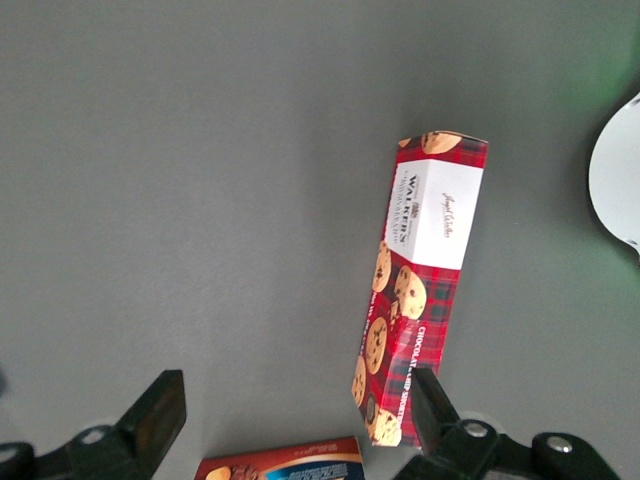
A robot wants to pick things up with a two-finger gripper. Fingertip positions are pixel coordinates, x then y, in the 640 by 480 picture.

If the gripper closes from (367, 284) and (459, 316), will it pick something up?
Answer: Yes

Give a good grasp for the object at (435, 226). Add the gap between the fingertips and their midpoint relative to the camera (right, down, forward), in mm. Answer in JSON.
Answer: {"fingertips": [[365, 285], [465, 293]], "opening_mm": 80, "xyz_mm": [73, 34, 302]}

